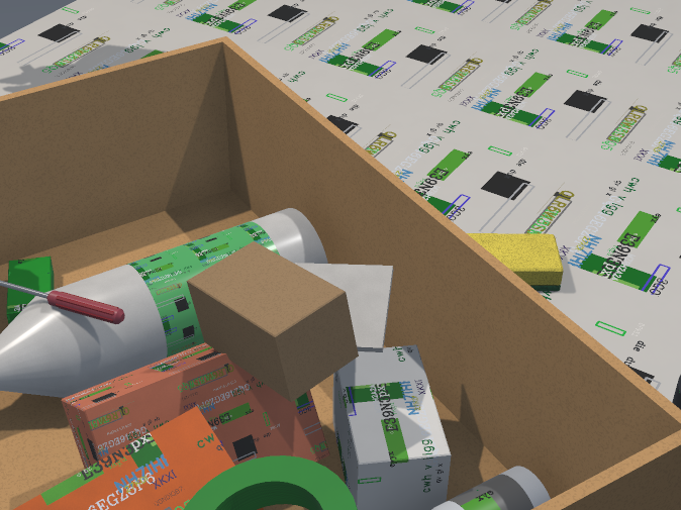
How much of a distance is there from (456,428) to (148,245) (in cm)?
36.3

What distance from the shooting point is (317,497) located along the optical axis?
2.173 ft

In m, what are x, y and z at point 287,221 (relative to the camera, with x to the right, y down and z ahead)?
(-0.045, -0.029, 0.958)

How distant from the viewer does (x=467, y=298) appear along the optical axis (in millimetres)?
826

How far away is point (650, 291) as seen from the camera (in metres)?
1.035

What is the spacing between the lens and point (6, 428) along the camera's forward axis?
2.890ft

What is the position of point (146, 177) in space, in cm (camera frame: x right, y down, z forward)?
(-18.9, -7.6, 108.5)

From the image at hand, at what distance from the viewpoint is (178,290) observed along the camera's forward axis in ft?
2.941

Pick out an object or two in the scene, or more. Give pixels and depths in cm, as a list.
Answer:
- bottle (148, 327): 88.2 cm
- screwdriver (65, 301): 85.3 cm
- box (390, 438): 77.7 cm

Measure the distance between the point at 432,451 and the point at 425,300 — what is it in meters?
0.150

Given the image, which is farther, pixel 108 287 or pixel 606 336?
pixel 606 336

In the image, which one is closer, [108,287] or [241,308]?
[241,308]

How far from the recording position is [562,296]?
102.7cm

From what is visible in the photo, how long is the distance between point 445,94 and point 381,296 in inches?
22.45

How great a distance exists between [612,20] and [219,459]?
0.985 m

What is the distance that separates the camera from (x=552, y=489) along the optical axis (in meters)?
0.811

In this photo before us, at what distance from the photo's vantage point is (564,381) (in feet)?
2.474

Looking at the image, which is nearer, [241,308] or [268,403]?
[241,308]
